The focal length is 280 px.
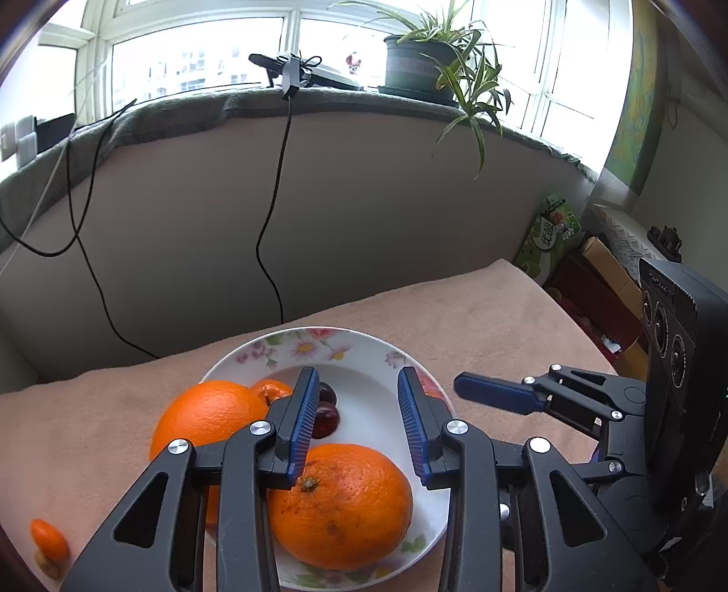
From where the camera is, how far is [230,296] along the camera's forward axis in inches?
14.09

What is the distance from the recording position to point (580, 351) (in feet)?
0.857

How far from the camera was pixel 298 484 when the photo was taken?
107 millimetres

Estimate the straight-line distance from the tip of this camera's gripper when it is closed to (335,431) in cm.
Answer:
5.9

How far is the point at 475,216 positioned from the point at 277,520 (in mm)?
568

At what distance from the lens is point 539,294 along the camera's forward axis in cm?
32.7

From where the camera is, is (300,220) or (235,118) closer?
(235,118)

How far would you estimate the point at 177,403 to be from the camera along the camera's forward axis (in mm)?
104

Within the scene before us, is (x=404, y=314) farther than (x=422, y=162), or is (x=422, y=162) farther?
(x=422, y=162)

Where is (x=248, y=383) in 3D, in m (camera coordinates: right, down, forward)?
(-0.076, 0.056, 0.179)

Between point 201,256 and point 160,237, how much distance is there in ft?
0.192

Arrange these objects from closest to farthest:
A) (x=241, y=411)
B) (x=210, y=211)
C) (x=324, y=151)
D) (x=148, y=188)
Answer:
(x=241, y=411), (x=148, y=188), (x=210, y=211), (x=324, y=151)

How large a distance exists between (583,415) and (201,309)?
0.420 meters

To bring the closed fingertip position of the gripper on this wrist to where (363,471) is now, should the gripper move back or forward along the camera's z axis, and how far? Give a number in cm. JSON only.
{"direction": "back", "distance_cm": 2.0}

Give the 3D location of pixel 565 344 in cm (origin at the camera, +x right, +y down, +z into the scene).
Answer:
(25.1, 5.0, 26.9)

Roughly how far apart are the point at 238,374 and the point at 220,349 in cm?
5.8

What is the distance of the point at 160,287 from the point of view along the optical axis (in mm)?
292

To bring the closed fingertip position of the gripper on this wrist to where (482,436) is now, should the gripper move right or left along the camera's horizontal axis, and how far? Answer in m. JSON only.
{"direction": "right", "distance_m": 0.038}

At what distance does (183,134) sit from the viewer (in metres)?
0.202

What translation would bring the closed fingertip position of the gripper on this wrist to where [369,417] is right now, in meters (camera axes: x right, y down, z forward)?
(0.008, 0.047, 0.057)

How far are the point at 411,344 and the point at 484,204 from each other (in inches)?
15.86

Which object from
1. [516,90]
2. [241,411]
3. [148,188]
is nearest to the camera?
[241,411]

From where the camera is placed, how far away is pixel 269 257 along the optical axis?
353 millimetres

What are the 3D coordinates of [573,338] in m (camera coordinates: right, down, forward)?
(0.273, 0.045, 0.277)

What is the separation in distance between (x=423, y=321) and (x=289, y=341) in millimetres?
135

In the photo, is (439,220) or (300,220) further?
(439,220)

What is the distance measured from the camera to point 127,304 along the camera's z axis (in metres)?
0.274
